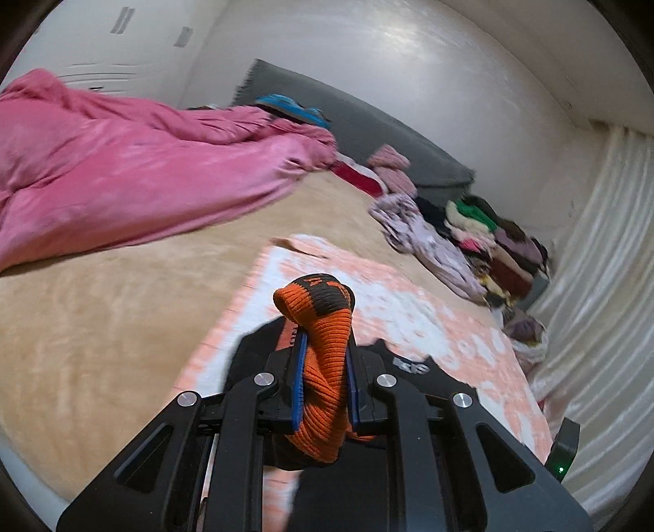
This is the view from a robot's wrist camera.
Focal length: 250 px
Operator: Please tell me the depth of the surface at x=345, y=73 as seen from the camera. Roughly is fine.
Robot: The surface at x=345, y=73 sits about 1.72 m away.
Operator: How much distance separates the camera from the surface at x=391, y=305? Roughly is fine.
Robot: Somewhere near 0.60 m.
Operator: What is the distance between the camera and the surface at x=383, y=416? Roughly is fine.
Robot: That's 0.06 m.
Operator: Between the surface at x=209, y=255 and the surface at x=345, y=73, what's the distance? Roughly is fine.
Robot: About 2.16 m apart.
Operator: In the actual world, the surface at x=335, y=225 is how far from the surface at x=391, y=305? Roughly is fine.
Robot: Roughly 0.39 m in a straight line.
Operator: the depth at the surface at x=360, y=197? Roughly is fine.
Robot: Depth: 1.41 m.
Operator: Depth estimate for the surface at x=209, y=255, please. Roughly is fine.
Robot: It's roughly 0.45 m from the lens.
